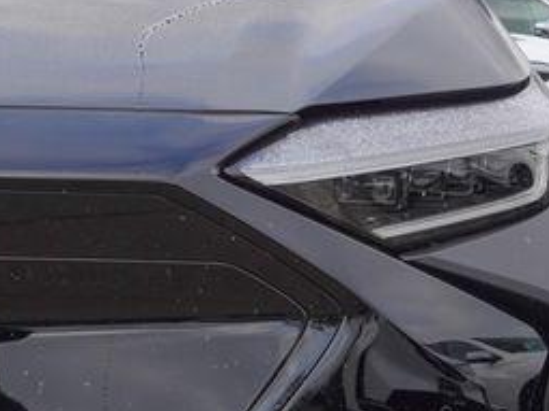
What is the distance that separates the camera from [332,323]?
1.73 metres

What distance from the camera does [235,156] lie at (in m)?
1.73

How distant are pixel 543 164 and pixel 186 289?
0.47 m

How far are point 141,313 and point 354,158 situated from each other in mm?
281

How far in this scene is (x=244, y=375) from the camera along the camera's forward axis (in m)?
1.72

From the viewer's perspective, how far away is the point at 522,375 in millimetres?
1774

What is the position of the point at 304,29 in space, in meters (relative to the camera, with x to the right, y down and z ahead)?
(0.04, -0.21, 1.99)

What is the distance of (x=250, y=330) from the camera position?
67.8 inches

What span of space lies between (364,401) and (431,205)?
23 cm

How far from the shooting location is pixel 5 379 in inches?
67.5

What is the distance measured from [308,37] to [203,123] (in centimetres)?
27

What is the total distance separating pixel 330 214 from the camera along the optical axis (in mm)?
1752

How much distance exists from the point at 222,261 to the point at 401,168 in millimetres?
233

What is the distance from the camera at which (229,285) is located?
5.63 feet

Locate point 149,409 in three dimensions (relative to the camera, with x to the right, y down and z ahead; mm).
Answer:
(-125, 206, 1708)

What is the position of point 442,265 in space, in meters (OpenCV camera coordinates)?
(0.18, 0.06, 1.76)

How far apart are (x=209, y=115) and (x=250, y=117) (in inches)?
1.7

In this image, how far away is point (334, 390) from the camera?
172 centimetres
